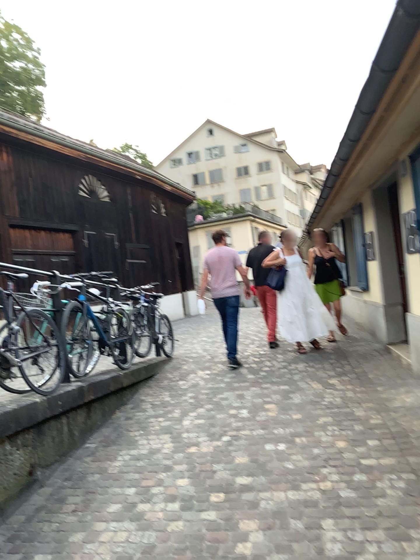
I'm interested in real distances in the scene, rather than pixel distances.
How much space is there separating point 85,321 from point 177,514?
94.7 inches

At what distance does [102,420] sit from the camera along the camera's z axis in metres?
4.45

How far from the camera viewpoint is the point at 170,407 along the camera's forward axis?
4695 mm

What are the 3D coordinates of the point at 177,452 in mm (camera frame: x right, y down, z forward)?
(-258, 1335, 3578)

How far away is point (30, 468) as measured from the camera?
325 centimetres

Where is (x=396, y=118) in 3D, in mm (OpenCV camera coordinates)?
(1348, -1167, 3404)

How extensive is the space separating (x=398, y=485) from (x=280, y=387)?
7.32 ft

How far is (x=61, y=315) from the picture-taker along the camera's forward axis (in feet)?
13.5

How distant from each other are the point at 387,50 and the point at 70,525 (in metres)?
3.28

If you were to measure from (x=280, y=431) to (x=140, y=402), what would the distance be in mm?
1745

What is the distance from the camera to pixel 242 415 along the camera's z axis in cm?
423

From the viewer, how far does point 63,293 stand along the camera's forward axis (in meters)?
4.22

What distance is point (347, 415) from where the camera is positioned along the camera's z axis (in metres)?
3.93

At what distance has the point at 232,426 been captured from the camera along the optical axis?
3994mm

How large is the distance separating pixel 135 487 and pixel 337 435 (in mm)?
1542

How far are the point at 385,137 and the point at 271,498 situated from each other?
301cm

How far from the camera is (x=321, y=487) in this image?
2818 mm

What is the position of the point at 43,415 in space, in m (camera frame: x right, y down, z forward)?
(-1.22, 1.00, 3.42)
